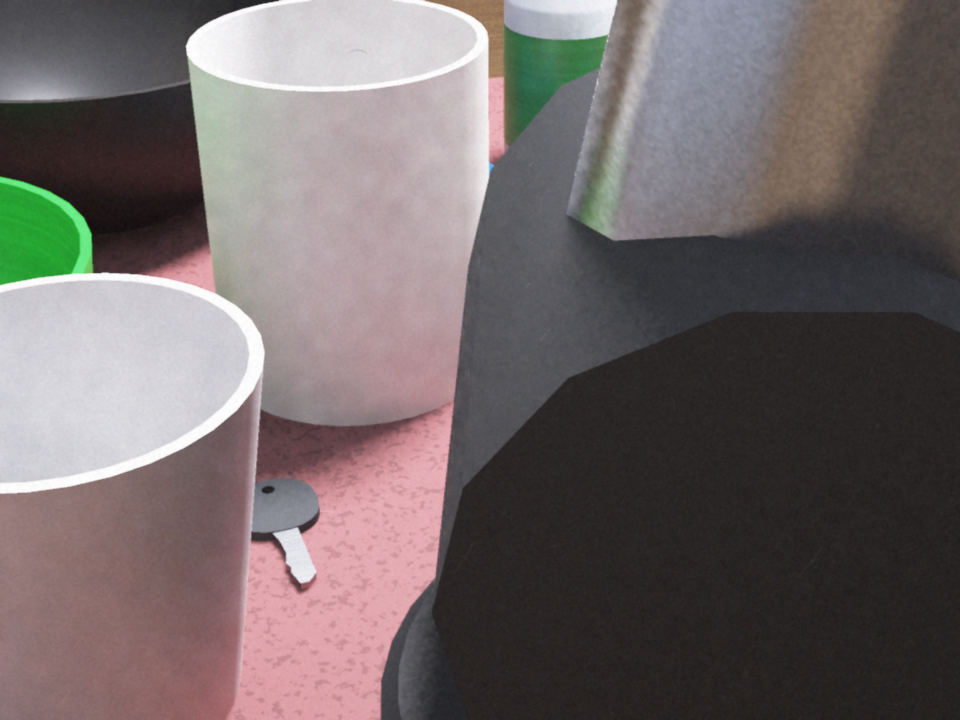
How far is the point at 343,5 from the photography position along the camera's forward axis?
1.554 feet

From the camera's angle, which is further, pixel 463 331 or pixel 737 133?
pixel 463 331

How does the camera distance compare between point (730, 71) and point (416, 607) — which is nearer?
point (730, 71)

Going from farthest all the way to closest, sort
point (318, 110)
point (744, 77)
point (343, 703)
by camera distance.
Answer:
point (318, 110) → point (343, 703) → point (744, 77)

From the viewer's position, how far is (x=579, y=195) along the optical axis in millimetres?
241

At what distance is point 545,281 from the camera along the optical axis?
9.20 inches

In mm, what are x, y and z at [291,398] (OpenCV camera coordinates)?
(-60, 12, 452)

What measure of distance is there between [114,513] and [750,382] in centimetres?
13.7

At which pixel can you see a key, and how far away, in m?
(286,522), 0.405 m

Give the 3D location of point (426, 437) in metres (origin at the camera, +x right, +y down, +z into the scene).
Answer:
(-0.017, 0.024, 0.447)

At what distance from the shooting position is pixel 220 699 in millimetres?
336

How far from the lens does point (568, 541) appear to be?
8.44 inches

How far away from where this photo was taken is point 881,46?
0.634 ft

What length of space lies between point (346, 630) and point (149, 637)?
0.077 m

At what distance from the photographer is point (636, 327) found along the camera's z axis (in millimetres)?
202

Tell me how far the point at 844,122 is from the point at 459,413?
86mm

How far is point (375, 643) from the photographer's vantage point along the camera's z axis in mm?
366
